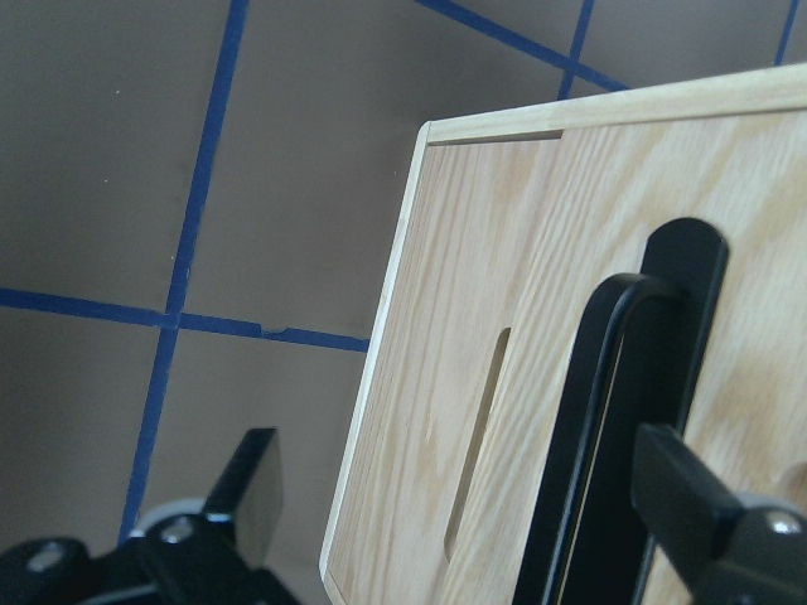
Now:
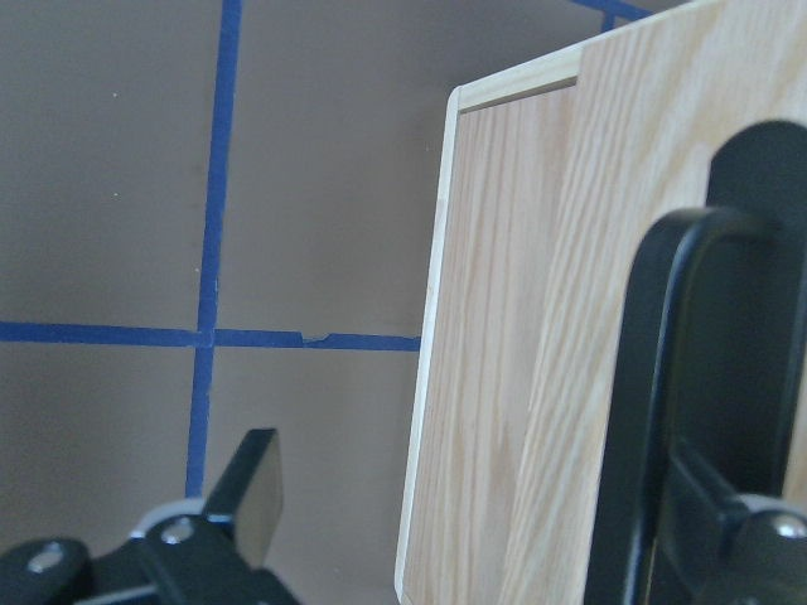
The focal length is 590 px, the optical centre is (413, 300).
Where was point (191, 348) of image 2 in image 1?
[156, 328]
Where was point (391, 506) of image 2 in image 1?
[325, 490]
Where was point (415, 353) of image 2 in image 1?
[362, 353]
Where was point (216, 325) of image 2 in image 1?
[183, 309]
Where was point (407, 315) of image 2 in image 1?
[359, 318]
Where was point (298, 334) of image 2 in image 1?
[257, 325]
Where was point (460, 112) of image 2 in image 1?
[428, 145]
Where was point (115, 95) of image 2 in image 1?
[116, 90]
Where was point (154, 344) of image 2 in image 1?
[124, 321]
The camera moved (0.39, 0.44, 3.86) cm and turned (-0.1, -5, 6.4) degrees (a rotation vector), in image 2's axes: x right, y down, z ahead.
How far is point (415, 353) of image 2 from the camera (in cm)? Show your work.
Match in image 1: (362, 353)
Lens distortion: small
Without the rotation = (362, 353) rotated by (0.1, 5, -6.4) degrees = (420, 354)
Parallax in x = 420 - 415 = 5 px, too small to triangulate
Depth ≈ 37.2 cm
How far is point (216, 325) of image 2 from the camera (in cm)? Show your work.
Match in image 1: (183, 309)
Lens distortion: small
Without the rotation = (183, 309) rotated by (0.1, 5, -6.4) degrees = (243, 330)
Parallax in x = 243 - 216 = 27 px
Pixels from centre = 243 - 413 = -170 px
Depth = (focal length · move right - pixels from centre · move ahead) / parallax = (590 · 0.39 - (-170) · 3.86) / 27 = (230.1 - (-656.2)) / 27 = 886.3 / 27 = 32.8 cm
